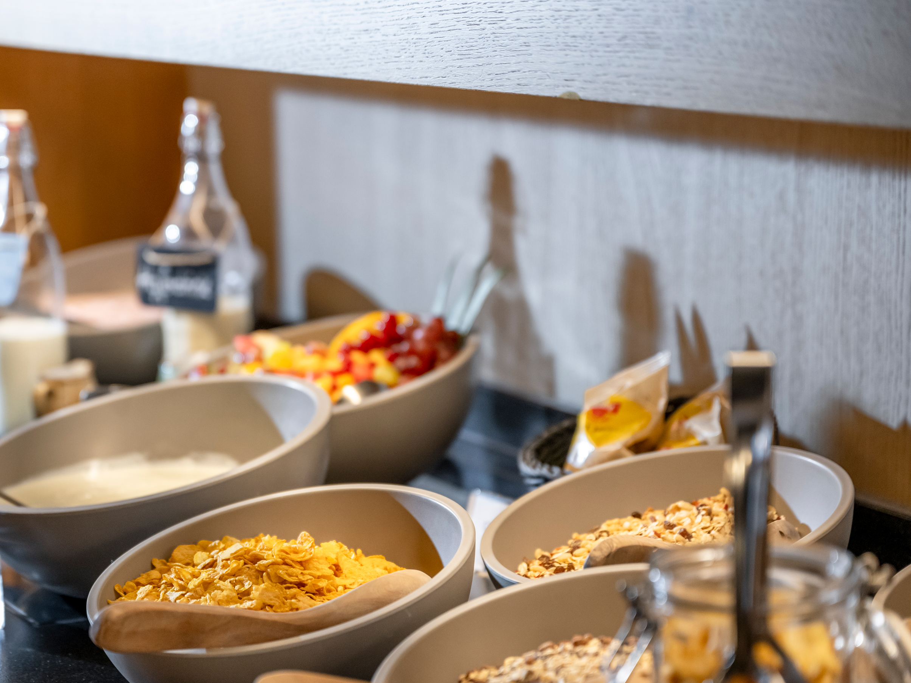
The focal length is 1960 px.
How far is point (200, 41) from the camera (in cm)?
148.2
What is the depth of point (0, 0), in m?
1.75
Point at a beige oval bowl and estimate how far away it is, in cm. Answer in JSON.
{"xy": [322, 649], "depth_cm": 114.8}
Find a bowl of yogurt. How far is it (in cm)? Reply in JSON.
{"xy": [139, 470], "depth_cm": 159.6}
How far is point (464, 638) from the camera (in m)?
1.15
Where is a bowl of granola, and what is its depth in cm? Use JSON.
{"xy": [658, 509], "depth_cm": 138.6}
